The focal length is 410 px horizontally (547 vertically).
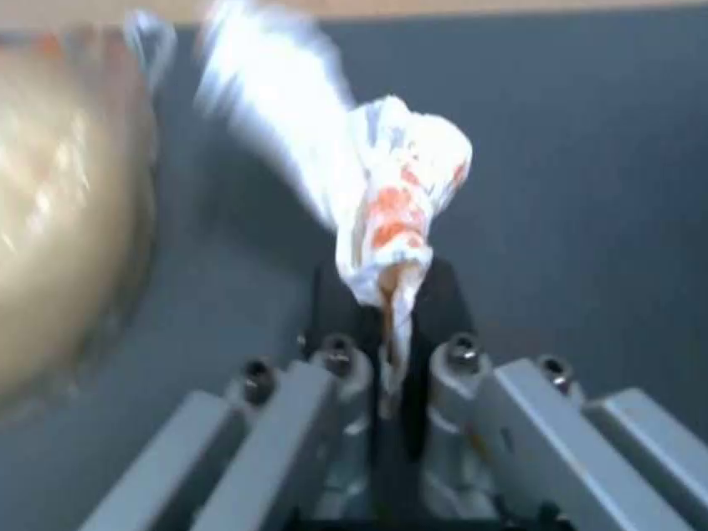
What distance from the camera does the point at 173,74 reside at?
183 mm

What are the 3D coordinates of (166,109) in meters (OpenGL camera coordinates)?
(-0.080, 0.050, -0.170)

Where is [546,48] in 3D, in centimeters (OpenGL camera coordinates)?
(8.1, 6.9, -17.4)

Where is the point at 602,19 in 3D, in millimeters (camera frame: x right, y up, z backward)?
(111, 83, -184)

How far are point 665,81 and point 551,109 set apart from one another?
0.048 m

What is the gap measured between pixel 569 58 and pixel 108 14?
0.225 metres

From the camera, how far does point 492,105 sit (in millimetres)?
161

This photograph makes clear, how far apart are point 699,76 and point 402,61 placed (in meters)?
0.117

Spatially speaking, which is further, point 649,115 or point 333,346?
point 649,115

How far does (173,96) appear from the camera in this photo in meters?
0.175

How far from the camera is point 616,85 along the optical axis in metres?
0.163

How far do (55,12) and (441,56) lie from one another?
20.3 cm

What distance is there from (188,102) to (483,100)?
12.3 centimetres

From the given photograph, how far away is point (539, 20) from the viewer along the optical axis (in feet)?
0.603

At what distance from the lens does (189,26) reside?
0.665ft

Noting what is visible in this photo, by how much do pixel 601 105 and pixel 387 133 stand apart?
9.6 cm

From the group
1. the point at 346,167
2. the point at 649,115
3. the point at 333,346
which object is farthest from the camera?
the point at 649,115

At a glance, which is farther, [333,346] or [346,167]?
[346,167]

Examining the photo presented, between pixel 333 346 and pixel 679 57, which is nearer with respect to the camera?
pixel 333 346

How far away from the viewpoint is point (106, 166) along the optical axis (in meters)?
0.110

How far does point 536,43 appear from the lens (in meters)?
0.176

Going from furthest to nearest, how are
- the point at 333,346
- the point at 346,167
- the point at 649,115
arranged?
the point at 649,115
the point at 346,167
the point at 333,346

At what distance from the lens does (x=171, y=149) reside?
0.522 feet
